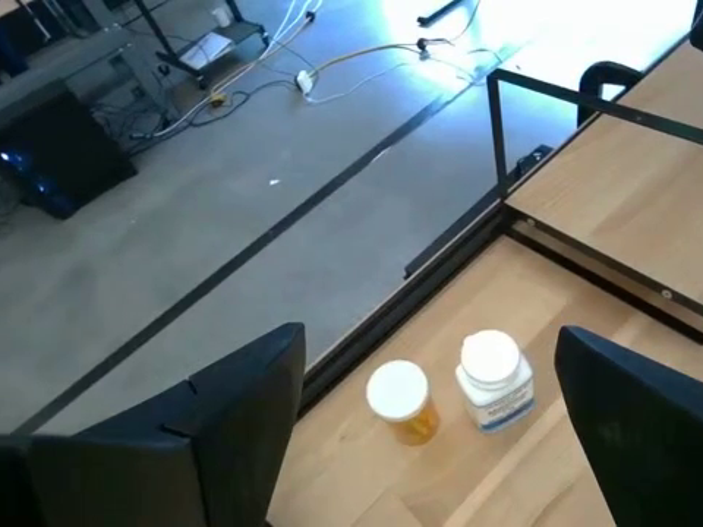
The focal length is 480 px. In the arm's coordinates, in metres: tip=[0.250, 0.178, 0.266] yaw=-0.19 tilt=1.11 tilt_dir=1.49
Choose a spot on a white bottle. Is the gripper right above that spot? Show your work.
White bottle: at (491, 379)
Spot straight below the gripper: below the picture
Offset right in the picture ~ 0.015 m
Offset up in the picture ~ 0.096 m
Picture right, in the arm's axes = (cos(yaw), sin(yaw)) = (cos(-0.19), sin(-0.19)) = (0.982, -0.189)
Picture up, in the arm's axes = (-sin(yaw), cos(yaw)) = (0.189, 0.982)
Move = offset right * picture right + offset up * picture up = 0.015 * (0.982, -0.189) + 0.096 * (0.189, 0.982) = (0.033, 0.091) m
Target = tip + move = (0.250, 0.178) + (0.033, 0.091) = (0.283, 0.269) m
Length of the move = sqrt(0.033**2 + 0.091**2) = 0.097 m
Lined up (within 0.02 m)? 0.097 >= 0.02, so no
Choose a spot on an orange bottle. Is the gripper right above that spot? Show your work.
Orange bottle: at (403, 398)
Spot straight below the gripper: below the picture
Offset right in the picture ~ -0.048 m
Offset up in the picture ~ 0.099 m
Picture right, in the arm's axes = (cos(yaw), sin(yaw)) = (cos(-0.19), sin(-0.19)) = (0.982, -0.189)
Picture up, in the arm's axes = (-sin(yaw), cos(yaw)) = (0.189, 0.982)
Move = offset right * picture right + offset up * picture up = -0.048 * (0.982, -0.189) + 0.099 * (0.189, 0.982) = (-0.028, 0.106) m
Target = tip + move = (0.250, 0.178) + (-0.028, 0.106) = (0.222, 0.284) m
Length of the move = sqrt((-0.028)**2 + 0.106**2) = 0.110 m
Lined up (within 0.02 m)? 0.110 >= 0.02, so no
